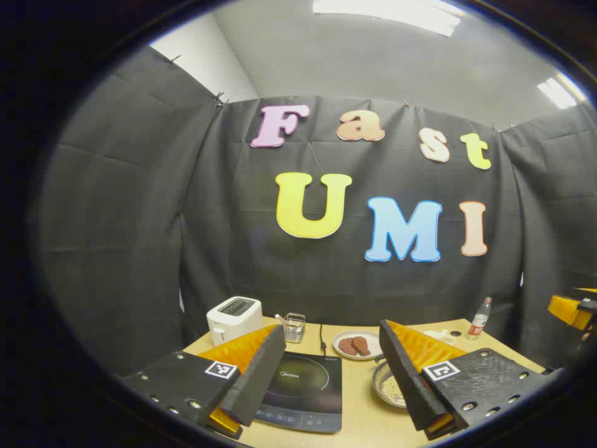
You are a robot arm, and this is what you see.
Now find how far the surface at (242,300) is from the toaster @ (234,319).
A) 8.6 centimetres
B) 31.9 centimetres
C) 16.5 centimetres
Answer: C) 16.5 centimetres
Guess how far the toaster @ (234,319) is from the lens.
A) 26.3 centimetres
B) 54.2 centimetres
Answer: B) 54.2 centimetres
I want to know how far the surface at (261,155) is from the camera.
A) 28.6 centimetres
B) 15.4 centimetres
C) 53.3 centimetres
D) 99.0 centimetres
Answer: D) 99.0 centimetres
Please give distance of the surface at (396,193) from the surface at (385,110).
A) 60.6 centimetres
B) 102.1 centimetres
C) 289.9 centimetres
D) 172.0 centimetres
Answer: A) 60.6 centimetres
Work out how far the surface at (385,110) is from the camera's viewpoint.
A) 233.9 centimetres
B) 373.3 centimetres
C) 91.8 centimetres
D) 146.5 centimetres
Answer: C) 91.8 centimetres
